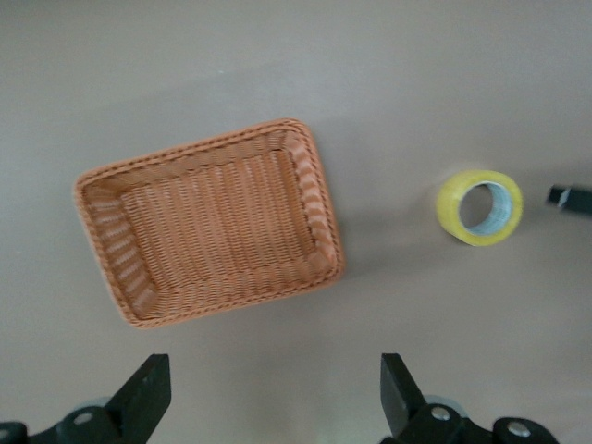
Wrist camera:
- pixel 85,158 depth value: 55 centimeters.
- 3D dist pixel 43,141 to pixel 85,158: 7 centimeters.
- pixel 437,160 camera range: 55 centimeters.
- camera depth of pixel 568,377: 62 centimeters.
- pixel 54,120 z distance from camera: 53 centimeters.
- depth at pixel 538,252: 58 centimeters.
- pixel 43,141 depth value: 54 centimeters.
